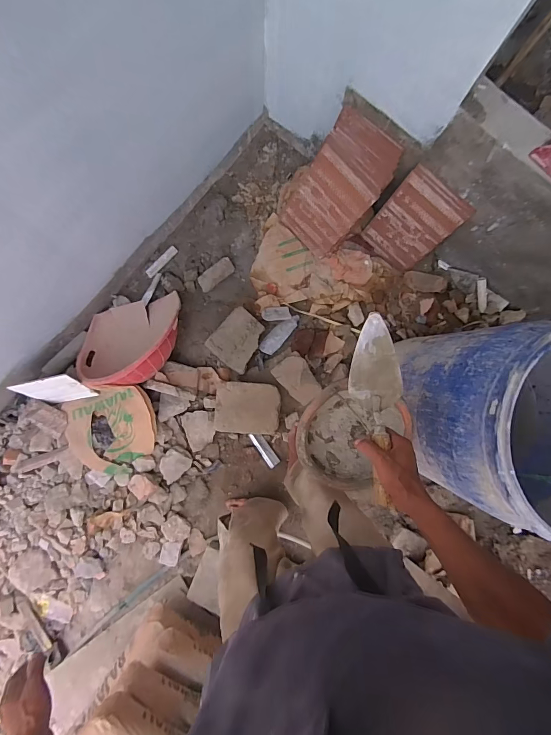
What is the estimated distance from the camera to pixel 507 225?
1184 millimetres

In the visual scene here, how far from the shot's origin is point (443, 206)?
128.2 cm

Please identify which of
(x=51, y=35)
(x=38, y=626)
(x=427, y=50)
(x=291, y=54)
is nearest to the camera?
(x=51, y=35)

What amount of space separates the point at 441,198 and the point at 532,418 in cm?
78.8

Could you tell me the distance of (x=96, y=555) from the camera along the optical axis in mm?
1387

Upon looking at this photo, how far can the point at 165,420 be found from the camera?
146.0cm

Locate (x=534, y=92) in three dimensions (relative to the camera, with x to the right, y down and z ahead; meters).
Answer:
(1.087, -1.152, 1.542)

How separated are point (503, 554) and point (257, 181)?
75.06 inches

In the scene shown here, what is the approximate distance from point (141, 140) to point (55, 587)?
159.9 cm

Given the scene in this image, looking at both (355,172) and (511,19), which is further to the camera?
(355,172)

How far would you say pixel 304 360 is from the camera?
1.504 m

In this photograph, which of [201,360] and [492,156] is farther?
[201,360]

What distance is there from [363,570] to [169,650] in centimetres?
92.0

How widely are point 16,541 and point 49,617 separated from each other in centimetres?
32.4

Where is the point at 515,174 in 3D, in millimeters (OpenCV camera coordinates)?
(669, -538, 1025)

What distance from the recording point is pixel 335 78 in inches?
47.27

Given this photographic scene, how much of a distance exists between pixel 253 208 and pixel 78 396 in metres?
1.068

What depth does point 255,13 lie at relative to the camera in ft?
3.787

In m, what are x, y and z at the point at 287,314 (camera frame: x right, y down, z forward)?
(0.051, -0.222, 1.556)

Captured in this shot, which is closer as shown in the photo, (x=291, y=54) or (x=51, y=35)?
(x=51, y=35)

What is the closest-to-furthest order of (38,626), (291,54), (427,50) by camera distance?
(427,50) < (291,54) < (38,626)

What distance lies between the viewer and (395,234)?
1468mm

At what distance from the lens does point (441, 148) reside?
3.703 feet
